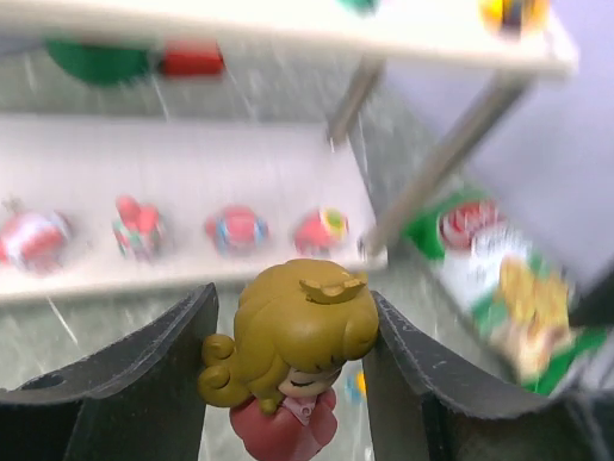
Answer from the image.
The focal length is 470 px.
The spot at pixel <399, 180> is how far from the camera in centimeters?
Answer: 69.4 cm
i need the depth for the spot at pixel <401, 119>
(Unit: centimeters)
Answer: 76.6 cm
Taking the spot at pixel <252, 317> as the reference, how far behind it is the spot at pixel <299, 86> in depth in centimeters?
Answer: 62.2 cm
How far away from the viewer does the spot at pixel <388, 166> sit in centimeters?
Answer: 70.2 cm
